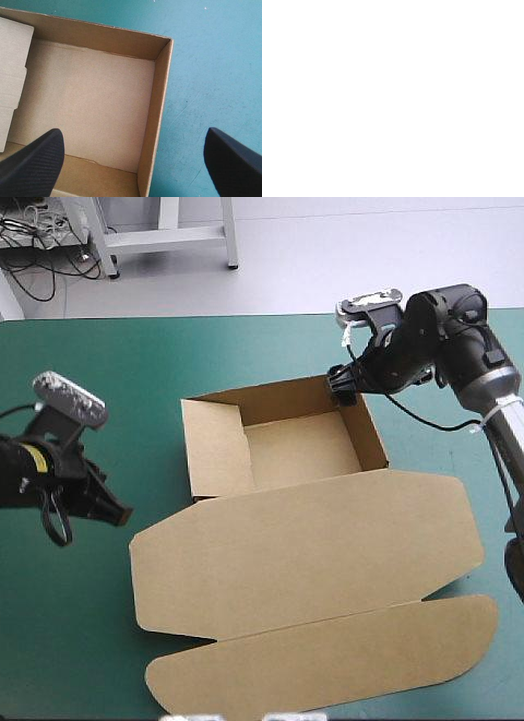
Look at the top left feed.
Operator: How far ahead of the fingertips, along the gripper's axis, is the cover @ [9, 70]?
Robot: Approx. 15.8 cm.
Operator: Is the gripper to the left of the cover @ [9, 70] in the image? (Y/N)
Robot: N.
